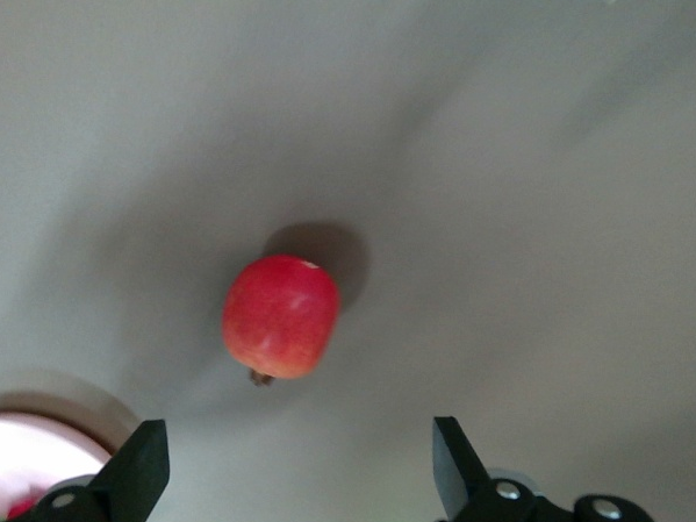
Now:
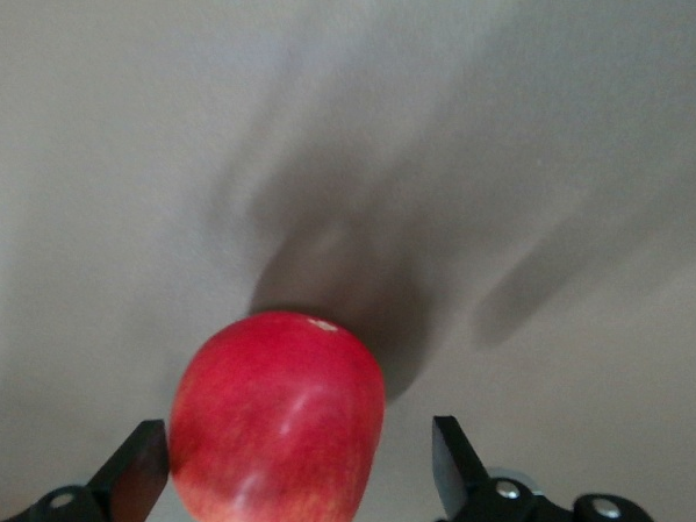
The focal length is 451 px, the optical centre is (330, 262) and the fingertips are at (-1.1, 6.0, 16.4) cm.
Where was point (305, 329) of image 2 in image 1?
[300, 266]
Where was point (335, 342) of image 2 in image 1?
[316, 274]
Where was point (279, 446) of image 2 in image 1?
[285, 321]
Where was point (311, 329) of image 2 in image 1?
[304, 267]
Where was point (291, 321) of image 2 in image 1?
[292, 262]
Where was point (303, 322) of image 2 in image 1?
[299, 263]
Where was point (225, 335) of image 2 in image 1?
[258, 265]
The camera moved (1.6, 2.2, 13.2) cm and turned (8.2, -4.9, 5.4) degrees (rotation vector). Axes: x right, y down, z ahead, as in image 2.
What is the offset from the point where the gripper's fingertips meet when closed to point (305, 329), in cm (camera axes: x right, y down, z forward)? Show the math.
Same point in image 1: (300, 266)
Lens distortion: small
With the camera's turn undone = (300, 266) rotated by (-8.2, 4.9, -5.4) degrees = (342, 332)
Disparity in x = 342 - 305 = 37 px
Pixels from centre = 342 - 330 = 12 px
Depth = (focal length * move right - pixels from centre * move ahead) / disparity = (451 * 1.6 - 12 * 13.2) / 37 = (721.6 - 158.4) / 37 = 563.2 / 37 = 15.2 cm
Right of the camera = (x - centre x) * depth / focal length = (305 - 330) * 15.2 / 451 = -0.8 cm
Down from the camera = (y - centre y) * depth / focal length = (329 - 262) * 15.2 / 451 = 2.3 cm
From the fingertips = (right, down, depth) - fingertips = (-0.8, 2.3, 15.2) - (-1.1, 6.0, 16.4) = (0.3, -3.7, -1.2) cm
Between the fingers? no
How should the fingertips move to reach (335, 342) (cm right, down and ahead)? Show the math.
Same point in image 1: (316, 274)
Lens distortion: small
With the camera's turn undone = (316, 274) rotated by (-8.2, 4.9, -5.4) degrees = (359, 339)
Disparity in x = 359 - 335 = 24 px
Pixels from centre = 359 - 330 = 29 px
Depth = (focal length * move right - pixels from centre * move ahead) / disparity = (451 * 1.6 - 29 * 13.2) / 24 = (721.6 - 382.8) / 24 = 338.8 / 24 = 14.1 cm
Right of the camera = (x - centre x) * depth / focal length = (335 - 330) * 14.1 / 451 = 0.2 cm
Down from the camera = (y - centre y) * depth / focal length = (342 - 262) * 14.1 / 451 = 2.5 cm
From the fingertips = (right, down, depth) - fingertips = (0.2, 2.5, 14.1) - (-1.1, 6.0, 16.4) = (1.3, -3.5, -2.3) cm
Between the fingers? no
